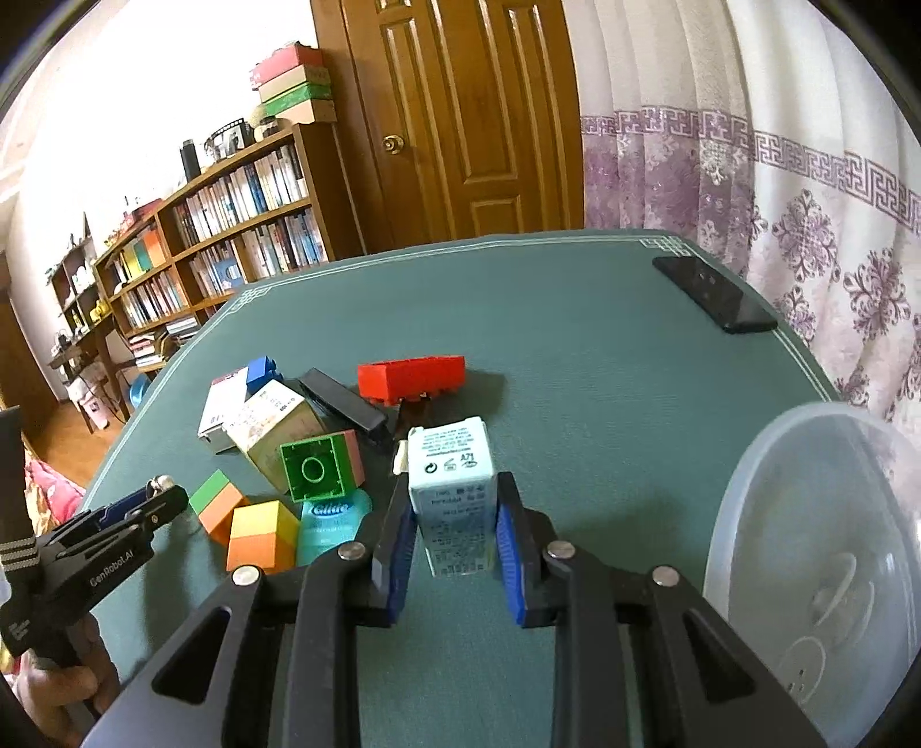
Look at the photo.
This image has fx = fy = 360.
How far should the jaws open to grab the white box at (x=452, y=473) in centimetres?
2.5
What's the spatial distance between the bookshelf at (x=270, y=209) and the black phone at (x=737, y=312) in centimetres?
135.6
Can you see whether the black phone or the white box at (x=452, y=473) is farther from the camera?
black phone
